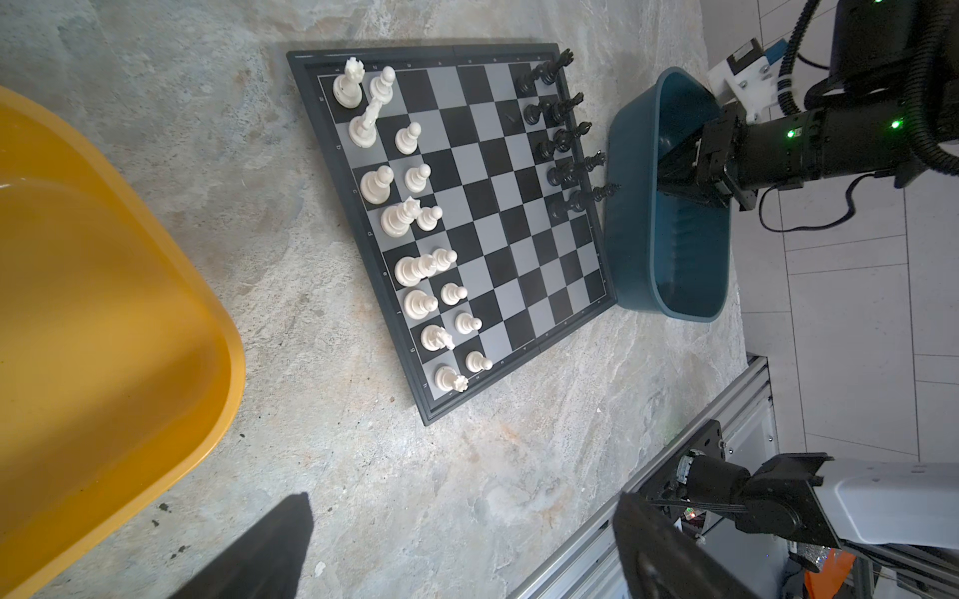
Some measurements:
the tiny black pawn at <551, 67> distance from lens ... 31 cm
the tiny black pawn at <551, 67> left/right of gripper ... right
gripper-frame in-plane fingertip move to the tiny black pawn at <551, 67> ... 9 cm right, 14 cm up
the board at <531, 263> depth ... 31 cm
